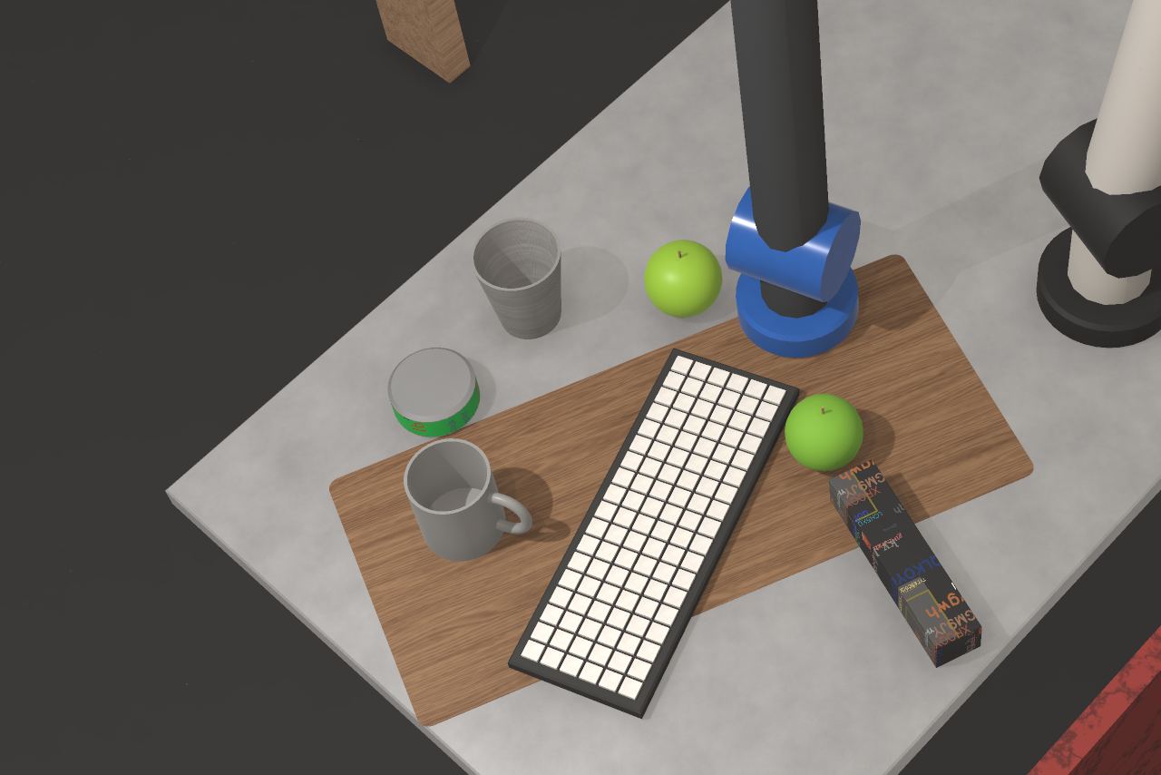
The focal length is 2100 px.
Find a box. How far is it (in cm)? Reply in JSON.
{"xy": [905, 564], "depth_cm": 182.8}
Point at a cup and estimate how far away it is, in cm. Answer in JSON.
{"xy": [520, 266], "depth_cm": 206.0}
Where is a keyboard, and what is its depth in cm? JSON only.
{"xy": [654, 533], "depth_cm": 190.1}
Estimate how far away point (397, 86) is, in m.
3.297
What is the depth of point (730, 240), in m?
1.924
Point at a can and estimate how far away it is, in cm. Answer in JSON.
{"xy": [434, 392], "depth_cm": 199.4}
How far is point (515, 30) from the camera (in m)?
3.331
